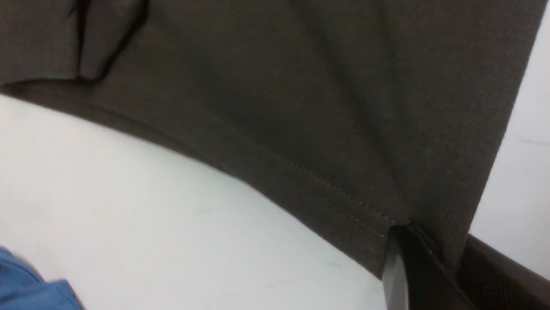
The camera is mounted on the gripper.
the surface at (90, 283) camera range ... 29.9 centimetres
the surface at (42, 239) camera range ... 29.8 centimetres
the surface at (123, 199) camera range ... 27.2 centimetres
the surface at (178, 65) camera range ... 22.8 centimetres
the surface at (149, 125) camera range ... 24.9 centimetres
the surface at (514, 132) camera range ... 20.4 centimetres
